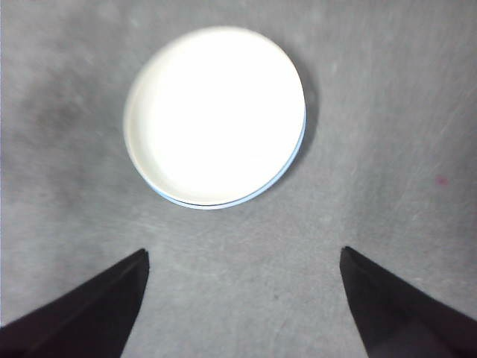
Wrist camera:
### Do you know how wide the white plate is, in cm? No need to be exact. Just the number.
20

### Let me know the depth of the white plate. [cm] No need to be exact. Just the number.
39

